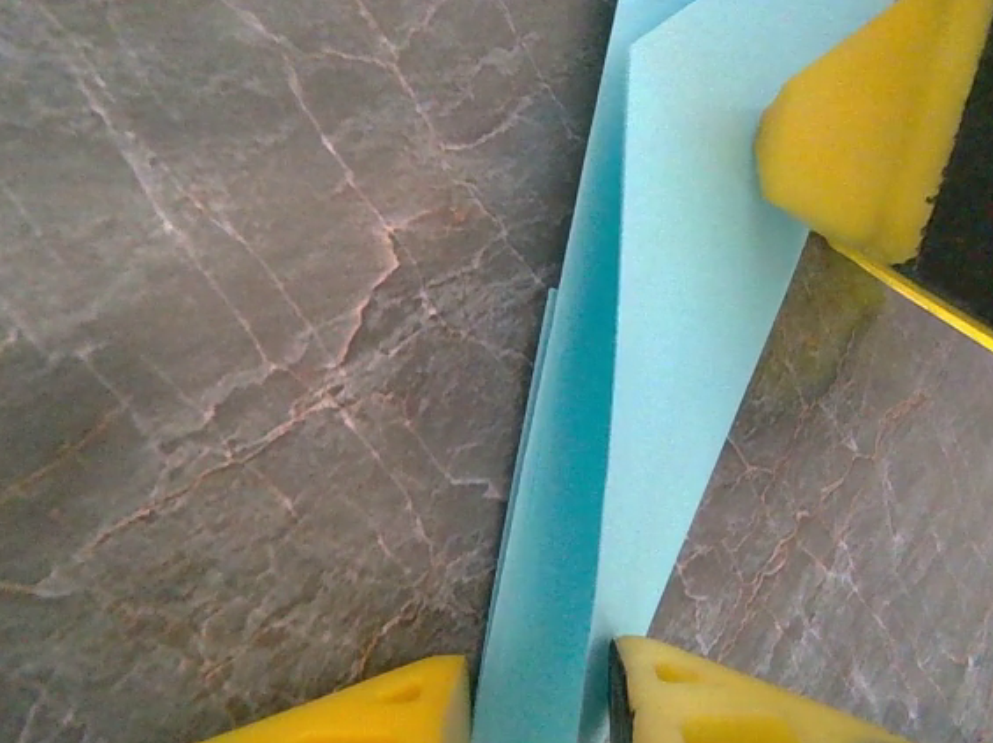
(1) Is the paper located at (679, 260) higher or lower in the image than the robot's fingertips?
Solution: higher
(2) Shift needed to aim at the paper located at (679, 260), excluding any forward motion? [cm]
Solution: 2.1 to the right, 4.6 up
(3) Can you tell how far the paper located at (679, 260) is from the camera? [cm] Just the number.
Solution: 11.4
